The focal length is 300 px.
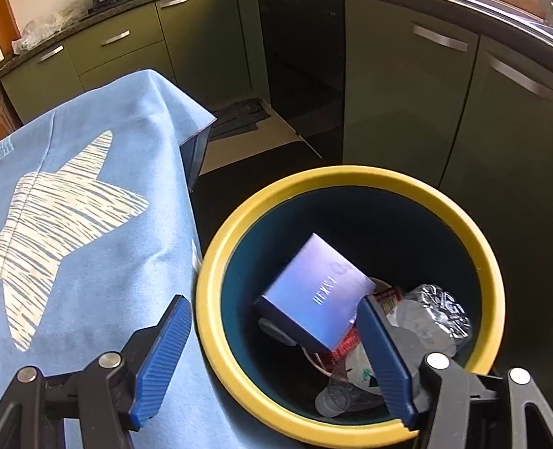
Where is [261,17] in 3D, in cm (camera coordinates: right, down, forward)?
(-5.8, -86.1, 105.4)

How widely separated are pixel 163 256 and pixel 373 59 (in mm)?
688

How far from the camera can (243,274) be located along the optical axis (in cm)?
26.0

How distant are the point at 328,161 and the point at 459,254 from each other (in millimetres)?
958

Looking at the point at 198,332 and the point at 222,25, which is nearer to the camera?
the point at 198,332

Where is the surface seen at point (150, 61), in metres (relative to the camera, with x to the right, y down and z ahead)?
(-0.609, -0.795, 1.232)

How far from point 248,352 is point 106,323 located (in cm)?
12.8

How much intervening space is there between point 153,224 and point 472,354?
0.24m

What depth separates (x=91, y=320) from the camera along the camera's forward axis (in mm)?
149

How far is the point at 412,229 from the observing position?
0.27 metres

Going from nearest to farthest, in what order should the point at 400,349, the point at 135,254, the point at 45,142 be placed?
the point at 400,349 → the point at 135,254 → the point at 45,142

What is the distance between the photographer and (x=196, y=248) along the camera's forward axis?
0.25m

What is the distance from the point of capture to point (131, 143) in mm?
261

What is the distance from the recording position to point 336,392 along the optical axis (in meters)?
0.25

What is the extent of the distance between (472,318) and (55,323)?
0.968 feet

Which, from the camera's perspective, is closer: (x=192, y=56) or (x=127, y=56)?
(x=127, y=56)

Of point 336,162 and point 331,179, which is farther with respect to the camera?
point 336,162

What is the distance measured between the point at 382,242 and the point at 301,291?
116 mm

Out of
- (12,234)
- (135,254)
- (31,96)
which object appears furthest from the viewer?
(31,96)

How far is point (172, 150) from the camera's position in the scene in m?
0.26

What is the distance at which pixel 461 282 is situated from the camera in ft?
0.73

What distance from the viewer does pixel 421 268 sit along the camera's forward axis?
27.8cm

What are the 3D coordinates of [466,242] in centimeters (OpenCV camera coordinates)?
(15.7, 1.4, 21.6)
